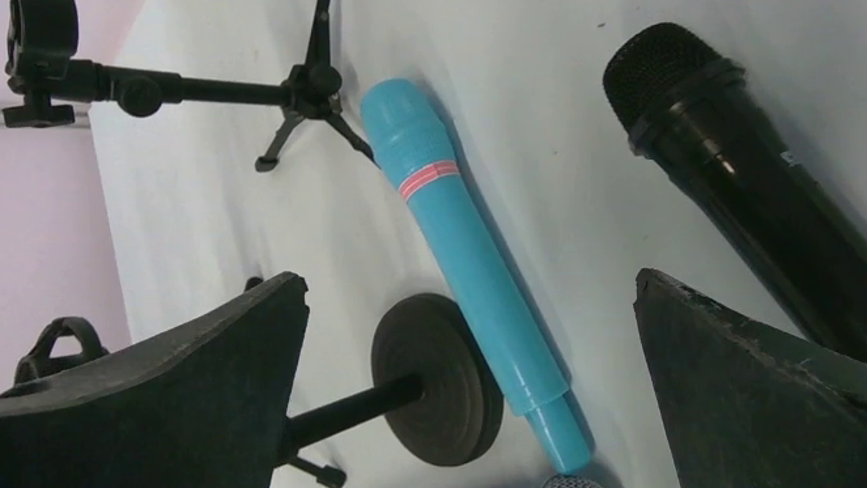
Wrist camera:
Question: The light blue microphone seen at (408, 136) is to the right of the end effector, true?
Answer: No.

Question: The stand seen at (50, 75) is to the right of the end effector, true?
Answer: No.

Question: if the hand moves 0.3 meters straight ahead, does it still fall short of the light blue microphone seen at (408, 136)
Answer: No.

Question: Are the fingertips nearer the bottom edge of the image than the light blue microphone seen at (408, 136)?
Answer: Yes.

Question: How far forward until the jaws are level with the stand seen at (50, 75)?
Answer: 13.9 centimeters.

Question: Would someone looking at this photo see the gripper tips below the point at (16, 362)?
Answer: No.

